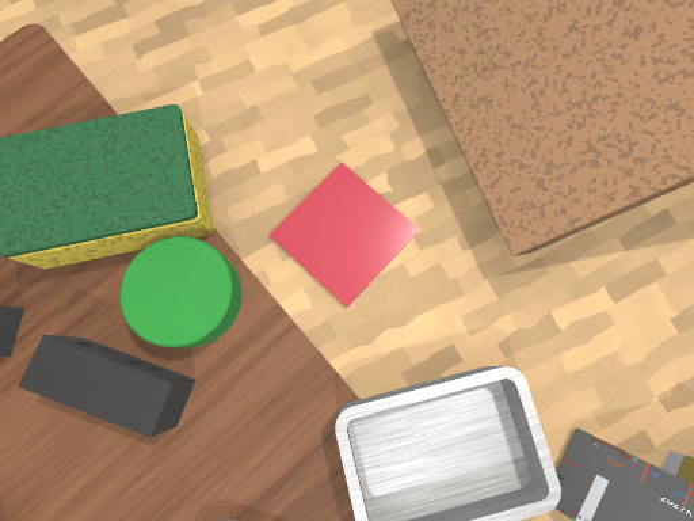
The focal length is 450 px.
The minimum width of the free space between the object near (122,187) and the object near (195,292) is 0.4 cm.
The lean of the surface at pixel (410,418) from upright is 90°.
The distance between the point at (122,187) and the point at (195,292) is 6.3 cm.
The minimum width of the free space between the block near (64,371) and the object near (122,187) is 4.2 cm.
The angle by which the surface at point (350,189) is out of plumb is 90°.
